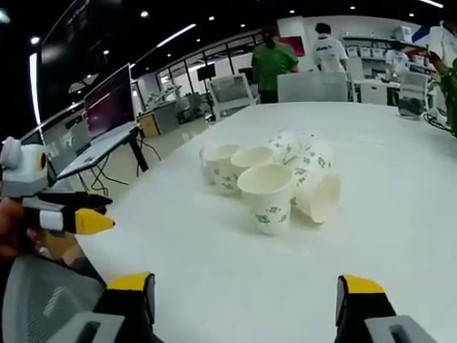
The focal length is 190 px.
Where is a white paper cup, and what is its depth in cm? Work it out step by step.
Location: (266, 185)
Opposite edges: (265, 165), (265, 233)
Apparent span = 233 - 165 = 68 px
Physical span ≈ 9.9 cm
Distance from the camera = focal length × physical span / apparent span = 190 × 9.9 / 68 = 27.7 cm
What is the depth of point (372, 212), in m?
0.253
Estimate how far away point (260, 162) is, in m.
0.296
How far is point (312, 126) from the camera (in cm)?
63.6
